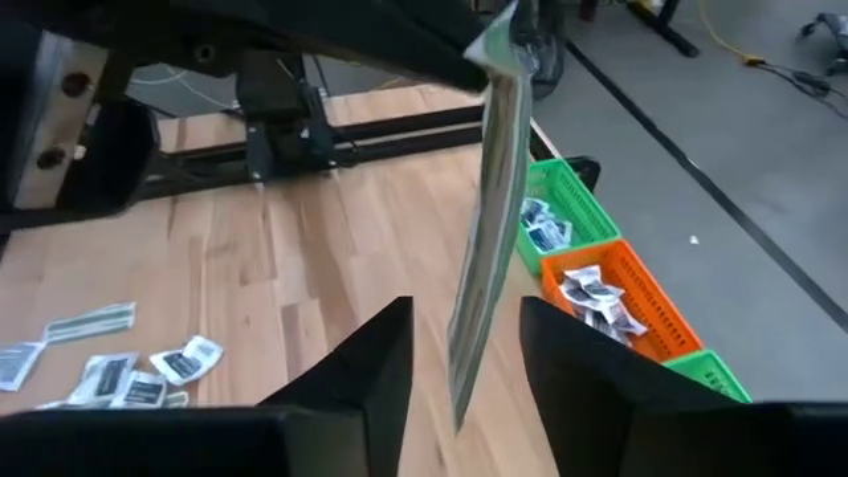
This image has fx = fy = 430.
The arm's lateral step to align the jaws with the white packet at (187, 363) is 26.5cm left.
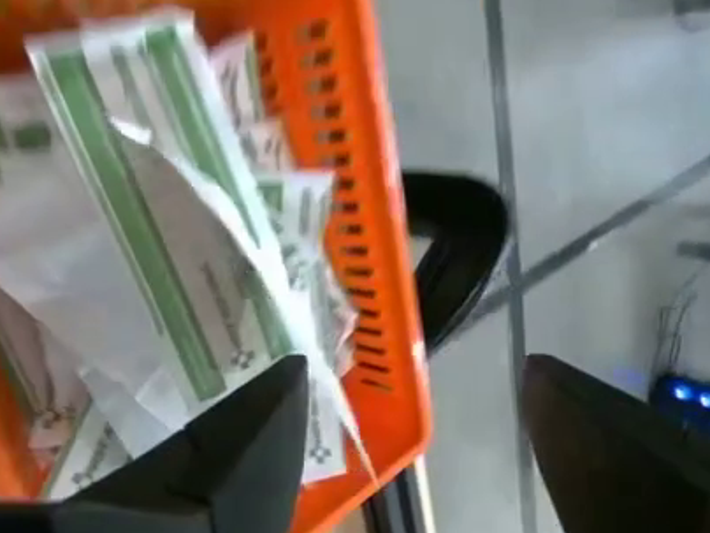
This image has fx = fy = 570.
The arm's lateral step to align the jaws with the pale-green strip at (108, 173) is 6.5cm left.
